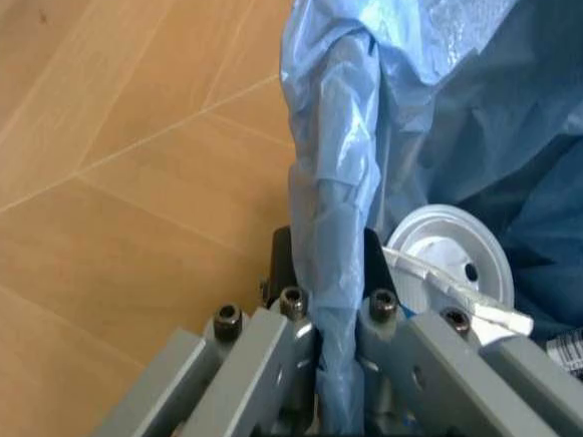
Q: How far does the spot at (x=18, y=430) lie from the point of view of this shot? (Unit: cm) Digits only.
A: 36.7
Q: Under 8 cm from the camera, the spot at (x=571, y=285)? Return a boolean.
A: False
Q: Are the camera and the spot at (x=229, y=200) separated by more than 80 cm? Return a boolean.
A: False
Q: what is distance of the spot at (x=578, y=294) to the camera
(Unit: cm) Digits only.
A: 20.2
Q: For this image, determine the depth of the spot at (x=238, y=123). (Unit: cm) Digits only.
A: 49.8
